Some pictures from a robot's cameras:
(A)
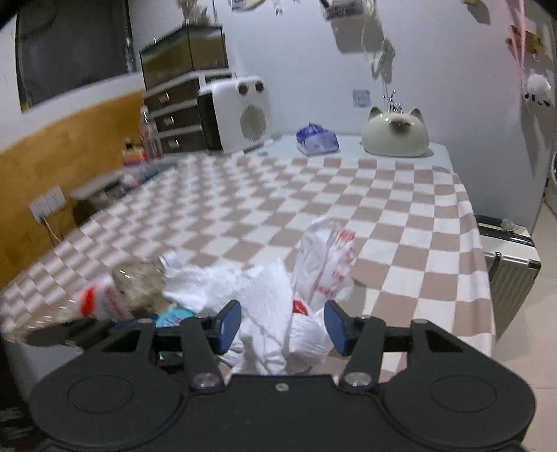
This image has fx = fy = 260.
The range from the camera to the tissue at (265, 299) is 18.6 cm.
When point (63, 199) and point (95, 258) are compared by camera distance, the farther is point (63, 199).
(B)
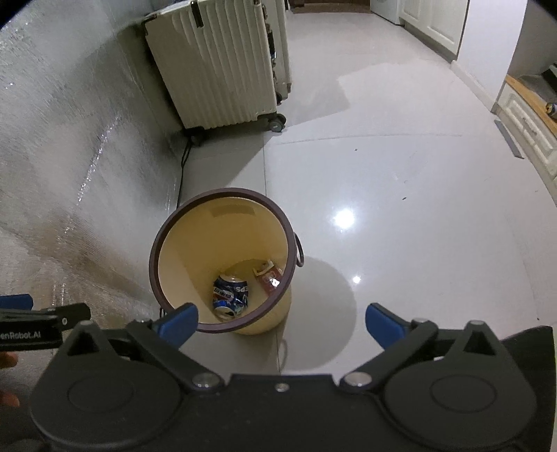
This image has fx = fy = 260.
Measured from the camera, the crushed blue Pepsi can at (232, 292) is 59.7 cm away.
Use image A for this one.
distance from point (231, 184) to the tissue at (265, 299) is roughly 38.1 cm
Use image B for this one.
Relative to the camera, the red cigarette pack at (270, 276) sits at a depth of 61.6 cm.
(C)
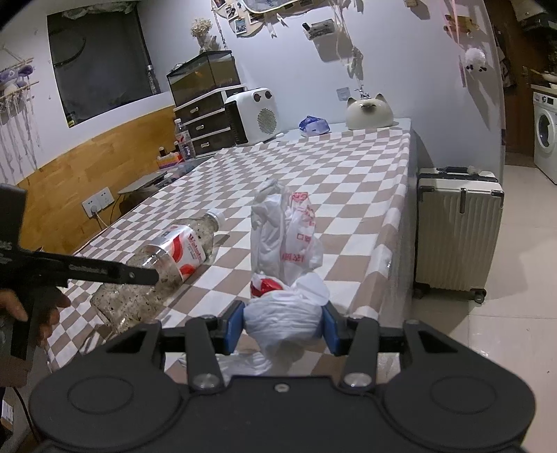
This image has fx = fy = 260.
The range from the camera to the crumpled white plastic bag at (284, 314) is 11.9 cm.
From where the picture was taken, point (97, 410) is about 3.6 cm away.
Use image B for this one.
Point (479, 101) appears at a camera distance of 92.3 cm.
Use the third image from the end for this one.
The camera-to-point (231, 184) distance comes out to 51.9 cm.
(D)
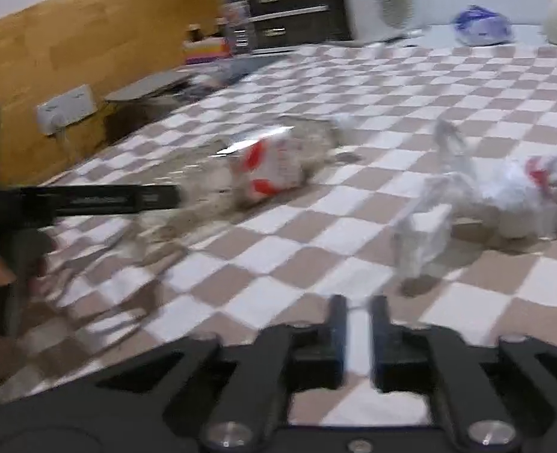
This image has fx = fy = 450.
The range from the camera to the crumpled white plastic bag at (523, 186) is 24.4 cm.
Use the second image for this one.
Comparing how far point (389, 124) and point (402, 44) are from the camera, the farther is point (402, 44).
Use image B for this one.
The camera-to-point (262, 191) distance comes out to 76.6 cm.
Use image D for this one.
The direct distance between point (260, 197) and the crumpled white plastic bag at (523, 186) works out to 21.7 cm.
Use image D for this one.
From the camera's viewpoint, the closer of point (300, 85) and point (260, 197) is point (260, 197).
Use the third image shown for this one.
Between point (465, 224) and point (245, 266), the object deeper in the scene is point (465, 224).
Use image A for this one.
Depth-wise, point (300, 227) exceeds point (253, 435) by 30.4 cm.
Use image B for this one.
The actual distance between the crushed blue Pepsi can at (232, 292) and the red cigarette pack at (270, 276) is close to 9.9 cm.
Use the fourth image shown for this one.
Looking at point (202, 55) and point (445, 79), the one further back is point (202, 55).
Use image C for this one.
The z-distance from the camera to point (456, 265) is 88.6 cm.
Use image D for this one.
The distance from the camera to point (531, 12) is 80.4 cm.
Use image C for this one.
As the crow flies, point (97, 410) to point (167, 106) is 168.6 cm.
